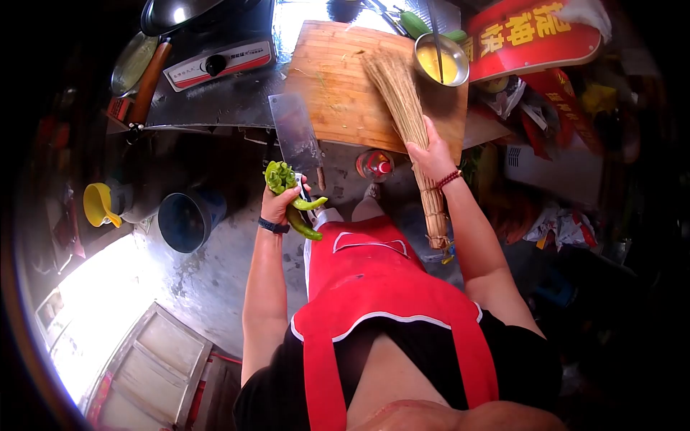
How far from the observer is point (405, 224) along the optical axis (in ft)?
3.839

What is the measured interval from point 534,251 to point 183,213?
290.6 centimetres

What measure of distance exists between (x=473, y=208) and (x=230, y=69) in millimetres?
589

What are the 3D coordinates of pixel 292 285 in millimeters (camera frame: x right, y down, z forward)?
(-439, 457, 1406)

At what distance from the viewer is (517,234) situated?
56.51 inches

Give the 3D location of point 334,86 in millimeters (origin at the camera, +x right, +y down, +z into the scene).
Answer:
(-53, -304, 441)

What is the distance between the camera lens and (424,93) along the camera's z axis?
0.478 metres

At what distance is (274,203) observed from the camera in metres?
0.414

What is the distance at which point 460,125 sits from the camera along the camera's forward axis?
51.3 centimetres

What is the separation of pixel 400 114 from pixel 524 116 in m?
0.729

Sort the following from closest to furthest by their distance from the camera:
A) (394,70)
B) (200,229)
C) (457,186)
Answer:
(457,186) < (394,70) < (200,229)

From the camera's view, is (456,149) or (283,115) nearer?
(283,115)

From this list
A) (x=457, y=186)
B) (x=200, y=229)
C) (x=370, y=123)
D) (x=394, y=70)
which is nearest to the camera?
(x=457, y=186)

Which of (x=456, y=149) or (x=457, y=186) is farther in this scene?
(x=456, y=149)

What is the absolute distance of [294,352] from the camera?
20.9 centimetres

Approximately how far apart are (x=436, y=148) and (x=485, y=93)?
49.4 centimetres

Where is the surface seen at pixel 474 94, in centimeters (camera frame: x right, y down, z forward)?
(43.1, -45.6, 63.3)

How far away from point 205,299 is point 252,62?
161.3 centimetres

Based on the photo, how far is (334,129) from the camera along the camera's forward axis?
0.473 meters

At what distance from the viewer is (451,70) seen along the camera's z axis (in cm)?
43.4

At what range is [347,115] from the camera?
470 millimetres

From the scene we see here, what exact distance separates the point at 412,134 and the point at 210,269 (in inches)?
57.43
